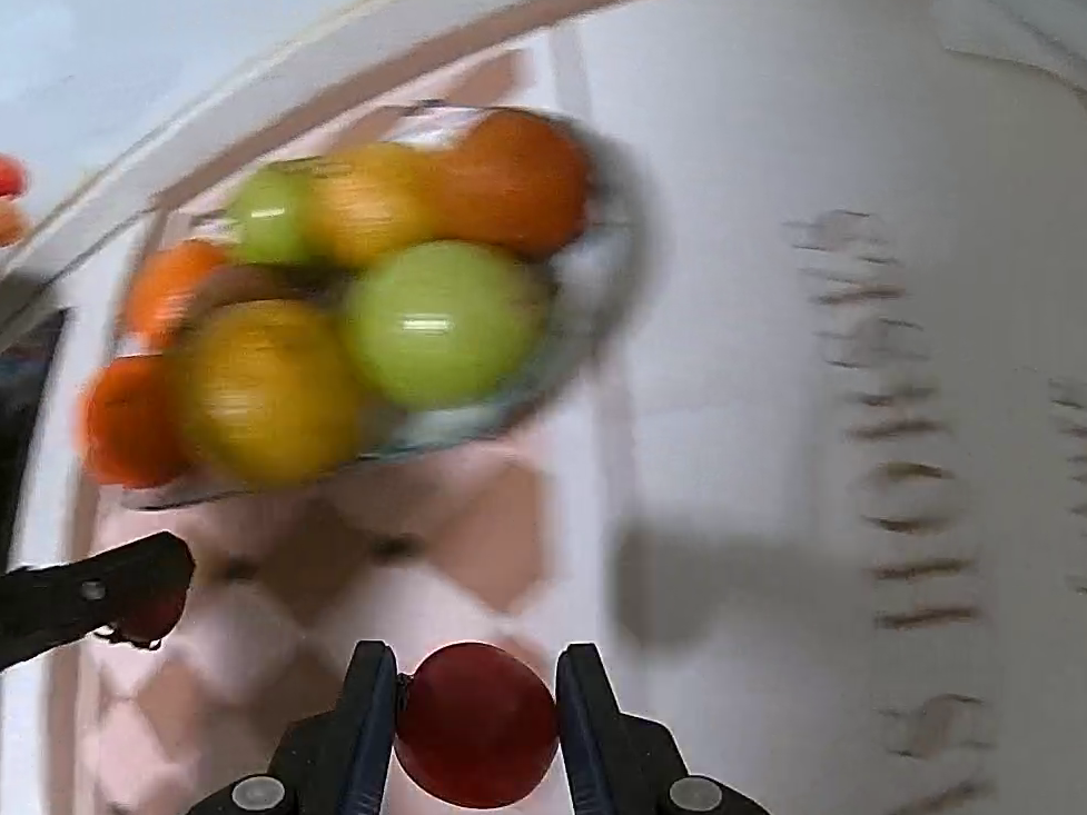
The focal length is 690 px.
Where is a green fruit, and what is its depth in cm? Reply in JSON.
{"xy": [437, 321], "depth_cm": 19.5}
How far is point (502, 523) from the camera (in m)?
0.23
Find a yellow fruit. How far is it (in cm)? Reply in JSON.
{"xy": [265, 381], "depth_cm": 19.2}
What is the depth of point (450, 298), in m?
0.20
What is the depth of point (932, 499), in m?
0.16
